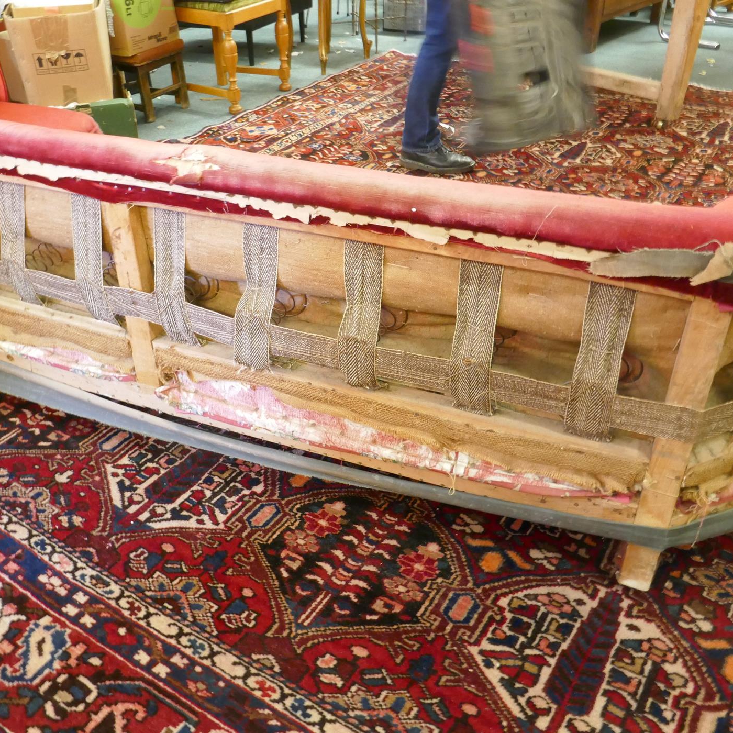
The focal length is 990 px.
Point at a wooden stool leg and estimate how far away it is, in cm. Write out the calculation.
Position in the image: (231, 70)
Edges: (227, 29), (236, 113)
Size in the image = √((236 − 227)² + (113 − 29)²) = 84 px
Real size ≈ 35.5 cm
Depth = focal length × real size ÷ size in the image = 990 × 35.5 ÷ 84 = 418.4 cm
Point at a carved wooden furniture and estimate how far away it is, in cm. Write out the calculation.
Position in the image: (152, 65)
Edges: (117, 74), (184, 76)
Size in the image = √((184 − 117)² + (76 − 74)²) = 67 px
Real size ≈ 28.0 cm
Depth = focal length × real size ÷ size in the image = 990 × 28.0 ÷ 67 = 413.7 cm
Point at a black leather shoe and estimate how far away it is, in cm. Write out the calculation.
Position in the image: (437, 162)
Edges: (398, 159), (474, 164)
Size in the image = √((474 − 398)² + (164 − 159)²) = 76 px
Real size ≈ 26.5 cm
Depth = focal length × real size ÷ size in the image = 990 × 26.5 ÷ 76 = 345.2 cm
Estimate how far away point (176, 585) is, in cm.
212.1
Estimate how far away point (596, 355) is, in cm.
183.7
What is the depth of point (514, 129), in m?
1.983
